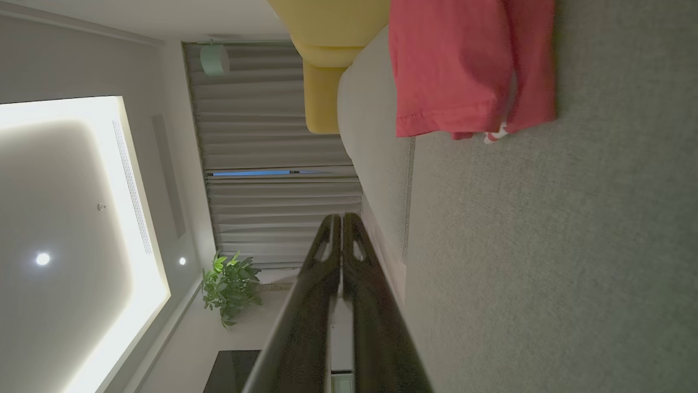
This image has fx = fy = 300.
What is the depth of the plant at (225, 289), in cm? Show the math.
Actual size ≈ 71.1 cm
Edge pixels: (204, 306), (254, 268)
Apparent size = √((254 - 204)² + (306 - 268)²) = 63 px
Distance from the camera = focal length × actual size / apparent size = 300 × 71.1 / 63 = 338.6 cm
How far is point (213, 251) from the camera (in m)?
4.12
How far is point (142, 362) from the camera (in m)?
2.82
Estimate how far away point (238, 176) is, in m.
3.85
